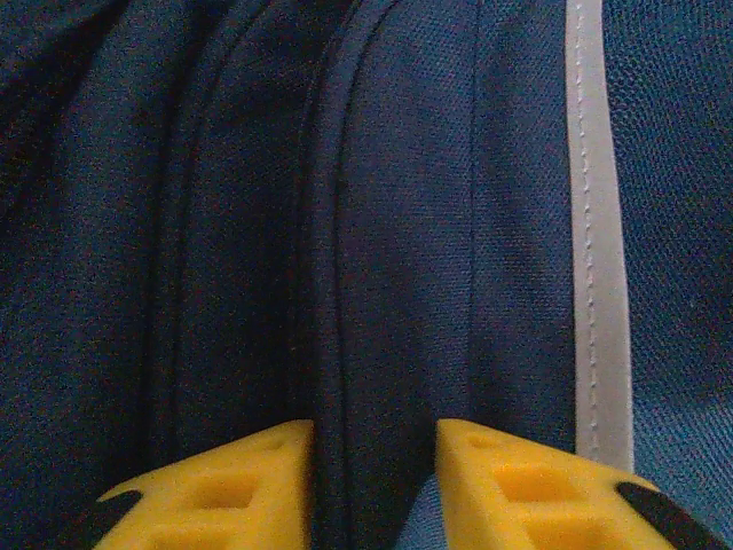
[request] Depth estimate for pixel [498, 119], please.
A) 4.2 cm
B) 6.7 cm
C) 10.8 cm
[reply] C)
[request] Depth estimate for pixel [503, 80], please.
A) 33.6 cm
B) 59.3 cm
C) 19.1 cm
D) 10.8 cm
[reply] D)
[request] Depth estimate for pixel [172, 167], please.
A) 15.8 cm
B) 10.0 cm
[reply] B)
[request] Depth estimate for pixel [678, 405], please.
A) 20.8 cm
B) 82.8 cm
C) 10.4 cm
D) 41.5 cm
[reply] C)
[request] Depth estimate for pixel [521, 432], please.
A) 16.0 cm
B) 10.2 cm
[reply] B)
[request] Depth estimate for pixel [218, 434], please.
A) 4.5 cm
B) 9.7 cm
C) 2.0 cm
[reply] B)
